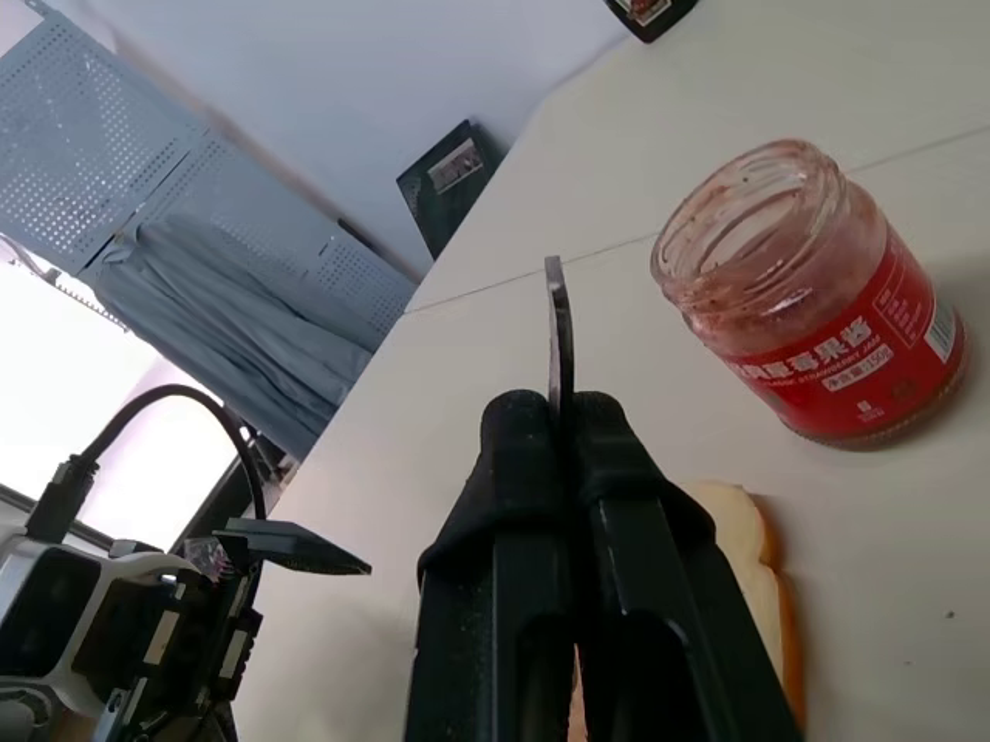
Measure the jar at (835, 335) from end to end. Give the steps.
Real size ~ 9.2 cm
Opposite edges: (712, 173), (904, 425)
Size in the image = sqrt((904 - 712)**2 + (425 - 173)**2) = 317 px
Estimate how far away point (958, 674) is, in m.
0.14
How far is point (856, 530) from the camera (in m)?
0.17
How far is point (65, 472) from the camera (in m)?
0.25
